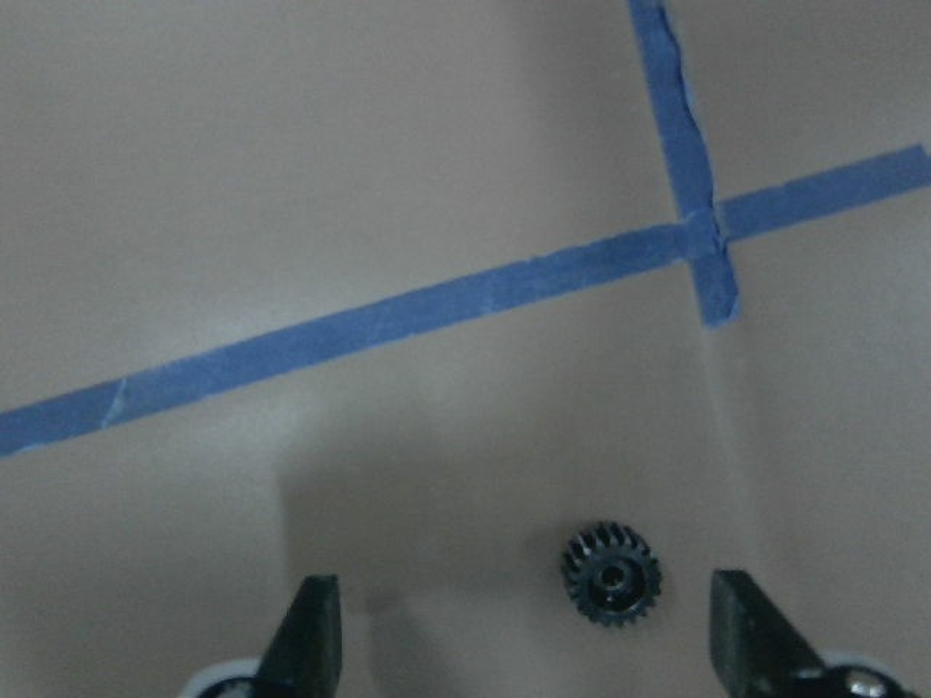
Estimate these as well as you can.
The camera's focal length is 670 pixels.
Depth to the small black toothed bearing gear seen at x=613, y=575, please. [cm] 16.0cm
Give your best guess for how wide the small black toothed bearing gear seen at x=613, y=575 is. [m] 0.021m
